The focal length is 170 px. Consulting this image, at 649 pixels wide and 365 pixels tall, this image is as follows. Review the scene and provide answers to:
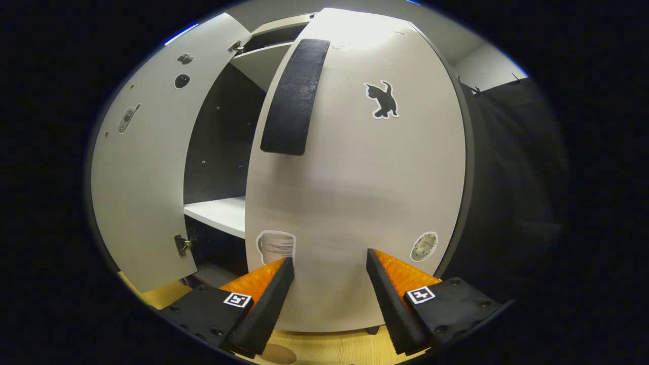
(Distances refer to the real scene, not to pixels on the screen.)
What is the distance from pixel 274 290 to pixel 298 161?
4.64 inches

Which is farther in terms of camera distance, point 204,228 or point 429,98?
point 204,228

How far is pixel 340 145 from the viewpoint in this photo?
0.453ft

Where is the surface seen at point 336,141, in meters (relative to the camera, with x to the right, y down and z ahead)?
(0.011, -0.046, 0.138)

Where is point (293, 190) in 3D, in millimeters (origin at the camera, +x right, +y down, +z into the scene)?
(-27, 4, 139)

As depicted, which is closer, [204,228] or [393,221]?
[393,221]

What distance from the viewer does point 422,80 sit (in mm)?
133

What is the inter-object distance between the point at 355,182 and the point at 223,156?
400 mm

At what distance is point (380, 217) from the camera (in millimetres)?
145

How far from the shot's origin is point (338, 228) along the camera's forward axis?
0.144 m

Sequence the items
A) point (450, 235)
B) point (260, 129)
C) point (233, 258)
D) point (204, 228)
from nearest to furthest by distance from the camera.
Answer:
point (260, 129) → point (450, 235) → point (204, 228) → point (233, 258)

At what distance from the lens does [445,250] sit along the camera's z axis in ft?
0.500

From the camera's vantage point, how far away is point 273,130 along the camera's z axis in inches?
3.98

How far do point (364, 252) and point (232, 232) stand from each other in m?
0.198

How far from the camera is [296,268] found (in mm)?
147

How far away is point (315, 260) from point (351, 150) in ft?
0.408

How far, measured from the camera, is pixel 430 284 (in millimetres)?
68

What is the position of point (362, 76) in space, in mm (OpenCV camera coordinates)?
(41, -135, 132)

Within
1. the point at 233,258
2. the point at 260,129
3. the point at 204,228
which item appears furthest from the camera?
the point at 233,258

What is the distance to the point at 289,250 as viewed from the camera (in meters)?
0.143

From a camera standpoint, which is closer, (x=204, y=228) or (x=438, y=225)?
(x=438, y=225)

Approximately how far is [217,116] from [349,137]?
37.7cm

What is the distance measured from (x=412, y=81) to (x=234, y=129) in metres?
0.458
